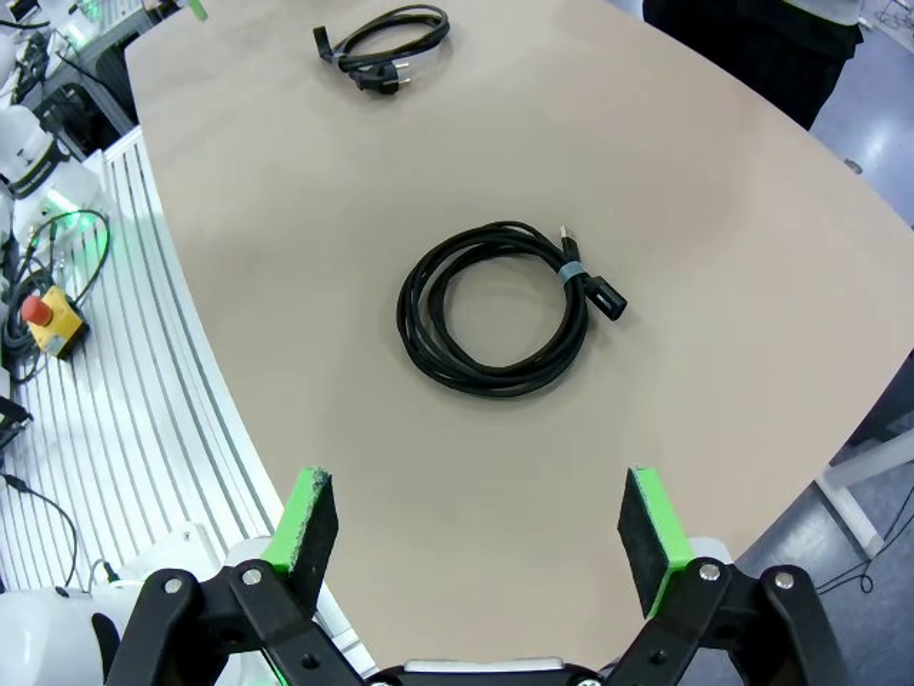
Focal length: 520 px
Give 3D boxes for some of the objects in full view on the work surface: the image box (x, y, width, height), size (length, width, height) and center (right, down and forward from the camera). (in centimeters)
1. black power cord: [396, 220, 231, 177], [14.7, 13.3, 2.6], [3.2, -2.7, 36.8] cm

